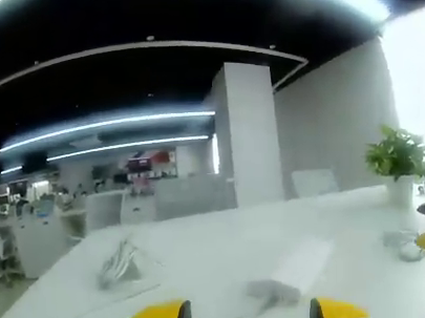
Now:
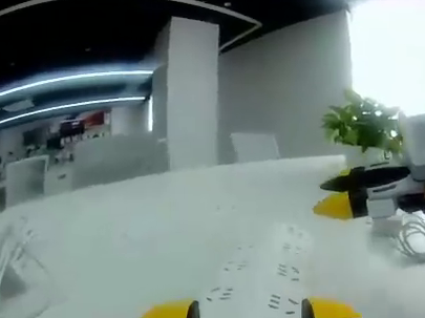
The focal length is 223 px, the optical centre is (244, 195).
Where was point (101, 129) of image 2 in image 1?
[167, 167]
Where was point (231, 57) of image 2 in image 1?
[284, 95]
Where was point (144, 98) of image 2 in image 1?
[207, 137]
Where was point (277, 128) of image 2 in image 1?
[332, 160]
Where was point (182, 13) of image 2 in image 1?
[232, 58]
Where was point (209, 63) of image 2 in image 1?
[265, 103]
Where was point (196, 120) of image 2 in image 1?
[258, 156]
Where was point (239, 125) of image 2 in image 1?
[298, 159]
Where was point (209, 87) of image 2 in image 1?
[267, 126]
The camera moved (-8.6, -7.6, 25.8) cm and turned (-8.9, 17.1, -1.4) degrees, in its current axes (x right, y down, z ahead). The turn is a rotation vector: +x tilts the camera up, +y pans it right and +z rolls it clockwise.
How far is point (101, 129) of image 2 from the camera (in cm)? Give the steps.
Same point in image 1: (167, 167)
Lens distortion: too large to triangulate
Estimated depth: about 364.8 cm
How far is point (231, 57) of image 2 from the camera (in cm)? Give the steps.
Same point in image 1: (284, 95)
Lens distortion: too large to triangulate
Estimated depth: about 320.4 cm
